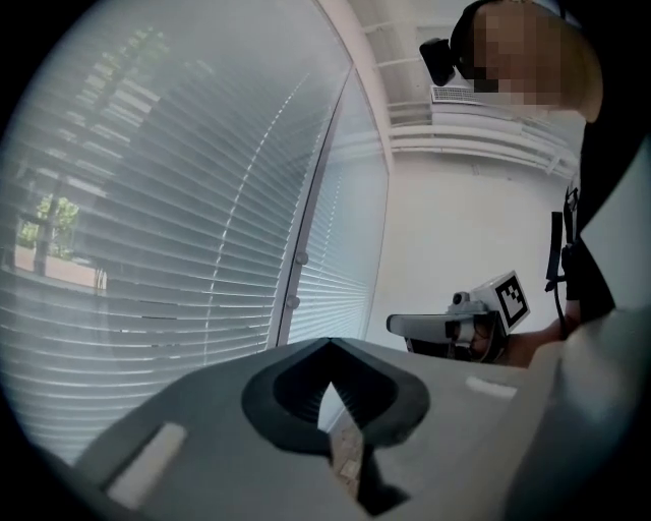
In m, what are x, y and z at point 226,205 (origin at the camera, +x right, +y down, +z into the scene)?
(-0.169, -0.093, 0.224)

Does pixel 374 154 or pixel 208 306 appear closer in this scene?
pixel 208 306

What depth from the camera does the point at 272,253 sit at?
32.5 centimetres

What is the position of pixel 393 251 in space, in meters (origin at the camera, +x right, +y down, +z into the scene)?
(0.618, -0.075, 1.363)

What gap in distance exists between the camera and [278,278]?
1.137 feet

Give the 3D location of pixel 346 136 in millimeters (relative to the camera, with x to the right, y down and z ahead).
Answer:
(85, -536, 561)

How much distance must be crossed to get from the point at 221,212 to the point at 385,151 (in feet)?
4.877

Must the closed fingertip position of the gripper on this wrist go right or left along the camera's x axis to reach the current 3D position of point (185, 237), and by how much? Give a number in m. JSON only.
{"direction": "left", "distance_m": 0.211}

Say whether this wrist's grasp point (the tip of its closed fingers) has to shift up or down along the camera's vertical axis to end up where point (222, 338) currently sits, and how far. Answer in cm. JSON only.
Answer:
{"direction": "down", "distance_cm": 9.0}

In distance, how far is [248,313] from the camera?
0.283 m

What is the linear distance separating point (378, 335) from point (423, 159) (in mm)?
2038

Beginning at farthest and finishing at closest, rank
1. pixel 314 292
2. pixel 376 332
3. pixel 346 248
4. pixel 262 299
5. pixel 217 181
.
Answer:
1. pixel 376 332
2. pixel 346 248
3. pixel 314 292
4. pixel 262 299
5. pixel 217 181

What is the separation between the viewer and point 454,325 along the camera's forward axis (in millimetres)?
144

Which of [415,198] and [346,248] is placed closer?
[346,248]

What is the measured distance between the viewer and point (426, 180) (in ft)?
4.672

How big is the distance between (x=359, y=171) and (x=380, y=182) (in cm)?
47.3

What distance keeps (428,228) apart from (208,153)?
1641mm

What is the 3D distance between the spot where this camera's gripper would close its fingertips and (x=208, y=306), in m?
0.228

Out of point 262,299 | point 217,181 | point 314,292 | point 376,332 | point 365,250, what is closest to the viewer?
point 217,181

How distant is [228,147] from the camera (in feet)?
0.663

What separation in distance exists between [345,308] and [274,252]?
507 millimetres

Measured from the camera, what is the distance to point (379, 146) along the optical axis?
3.348 ft

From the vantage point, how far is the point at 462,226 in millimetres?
1214

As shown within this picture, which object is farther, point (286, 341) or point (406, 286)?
point (406, 286)

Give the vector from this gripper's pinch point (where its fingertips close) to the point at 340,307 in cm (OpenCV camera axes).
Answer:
(5.2, 16.2, 55.7)

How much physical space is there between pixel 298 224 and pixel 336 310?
411 mm

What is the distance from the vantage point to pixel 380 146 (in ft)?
3.439
